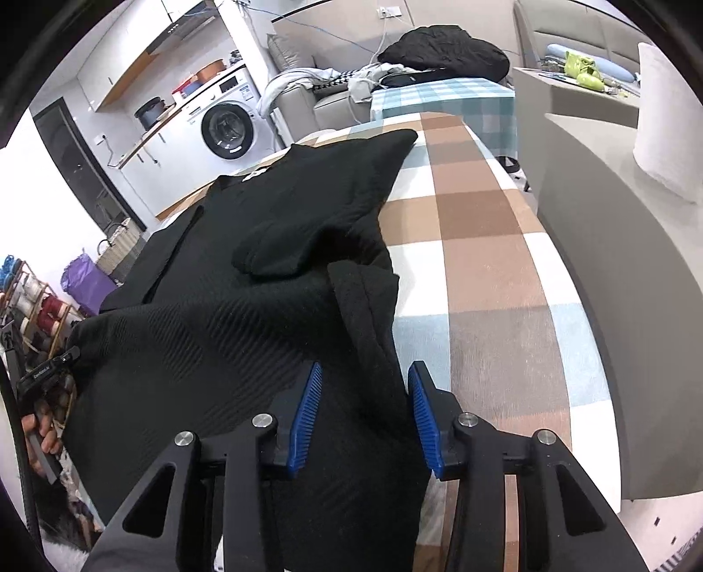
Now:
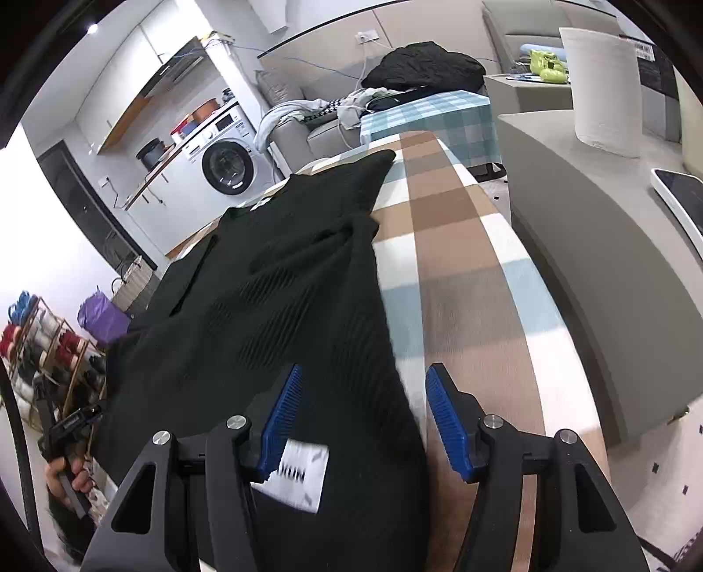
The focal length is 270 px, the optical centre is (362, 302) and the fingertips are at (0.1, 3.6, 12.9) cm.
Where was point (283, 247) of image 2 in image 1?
[277, 233]
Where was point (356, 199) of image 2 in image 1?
[369, 185]
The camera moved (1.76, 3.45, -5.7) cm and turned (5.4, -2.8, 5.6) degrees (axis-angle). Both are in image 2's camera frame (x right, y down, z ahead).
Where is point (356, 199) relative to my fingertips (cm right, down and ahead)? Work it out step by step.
In image 1: (369, 185)
Lens distortion: small
Corrected for the turn = (369, 185) rotated by (-5.4, 2.8, -5.6) degrees = (372, 213)
Disparity in x = 372 − 356 = 16 px
Pixels from centre = 372 − 362 = 10 px
Depth = (focal length × move right − pixels from centre × move ahead) / disparity = (270 × 1.76 − 10 × (-5.7)) / 16 = (475.2 − (-57)) / 16 = 532.2 / 16 = 33.3 cm
Right of the camera ≈ -0.8 cm
Down from the camera ≈ -13.4 cm
From the fingertips = (right, down, depth) − fingertips = (-0.8, -13.4, 33.3) − (0.1, 3.6, 12.9) = (-0.9, -17.0, 20.4) cm
Between the fingers? no
